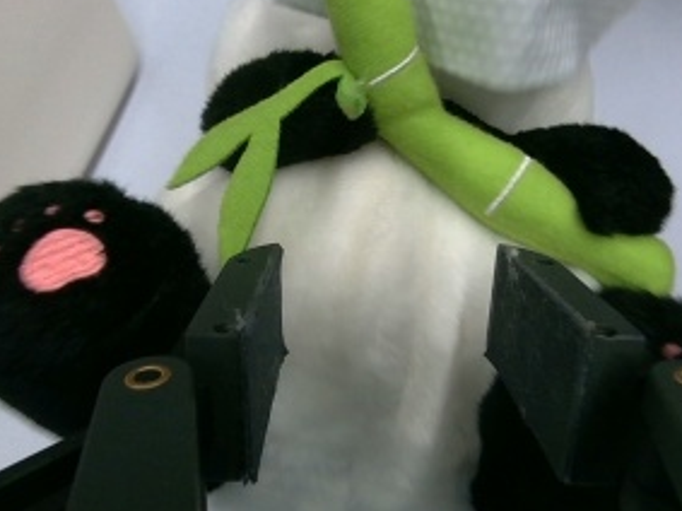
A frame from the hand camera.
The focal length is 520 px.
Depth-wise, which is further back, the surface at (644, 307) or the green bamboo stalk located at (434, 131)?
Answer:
The green bamboo stalk located at (434, 131), by depth.
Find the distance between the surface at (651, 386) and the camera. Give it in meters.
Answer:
It's about 0.066 m away.
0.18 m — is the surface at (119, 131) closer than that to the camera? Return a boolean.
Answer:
False
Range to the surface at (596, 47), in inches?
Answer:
Roughly 10.8 in.
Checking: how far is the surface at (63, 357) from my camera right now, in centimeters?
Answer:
It's about 8.0 cm away.
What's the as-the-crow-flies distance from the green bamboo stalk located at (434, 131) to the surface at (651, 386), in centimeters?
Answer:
I get 8.5 cm.
